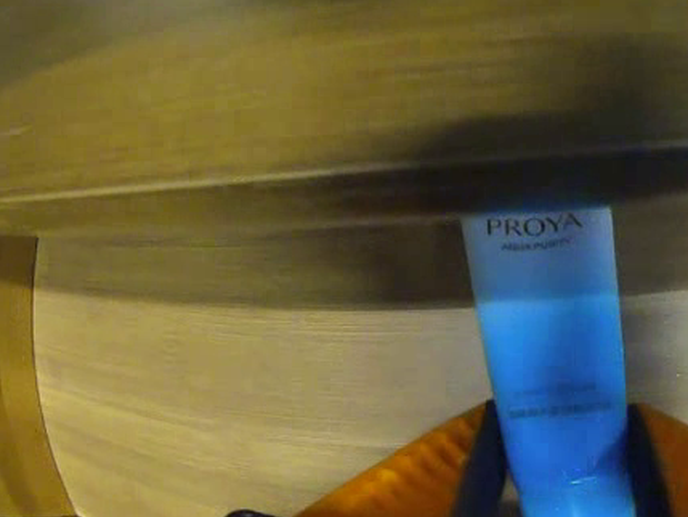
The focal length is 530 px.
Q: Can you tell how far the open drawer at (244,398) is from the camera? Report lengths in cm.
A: Approximately 17.4 centimeters.
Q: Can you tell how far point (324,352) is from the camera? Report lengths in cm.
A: Approximately 16.4 centimeters.
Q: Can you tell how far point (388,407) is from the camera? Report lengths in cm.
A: Approximately 15.3 centimeters.
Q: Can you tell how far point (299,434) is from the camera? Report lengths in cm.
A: Approximately 16.4 centimeters.
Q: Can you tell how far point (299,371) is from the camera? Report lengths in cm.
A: Approximately 16.7 centimeters.
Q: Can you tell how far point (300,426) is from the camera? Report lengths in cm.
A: Approximately 16.4 centimeters.
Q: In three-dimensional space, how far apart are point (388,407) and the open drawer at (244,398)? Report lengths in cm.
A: I get 5.2 centimeters.
